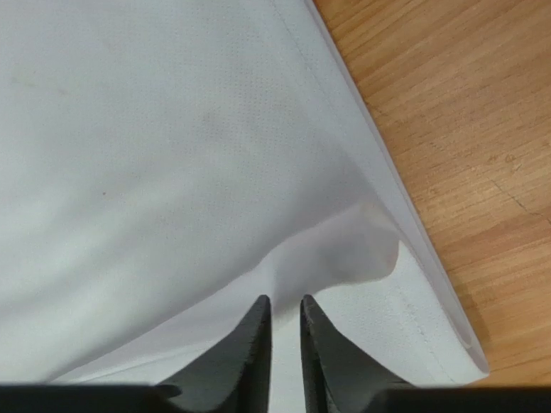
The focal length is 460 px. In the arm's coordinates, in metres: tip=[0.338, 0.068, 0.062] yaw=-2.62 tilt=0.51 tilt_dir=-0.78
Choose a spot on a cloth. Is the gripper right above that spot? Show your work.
Cloth: at (117, 167)
Spot straight below the gripper: (306, 247)
Gap right in the image ≈ -0.081 m
Gap up in the image ≈ 0.032 m
Image right, in the arm's axes = (cos(yaw), sin(yaw)) = (cos(-2.62), sin(-2.62)) = (-0.867, -0.498)
Image up, in the arm's axes = (-sin(yaw), cos(yaw)) = (0.498, -0.867)
Move = gap right * image right + gap up * image up = -0.081 * (-0.867, -0.498) + 0.032 * (0.498, -0.867) = (0.086, 0.013) m
New position = tip + move = (0.338, 0.068) + (0.086, 0.013) = (0.424, 0.081) m
Length of the move = sqrt(0.086^2 + 0.013^2) = 0.087 m
Lined up (within 0.02 m)? 0.087 >= 0.02, so no
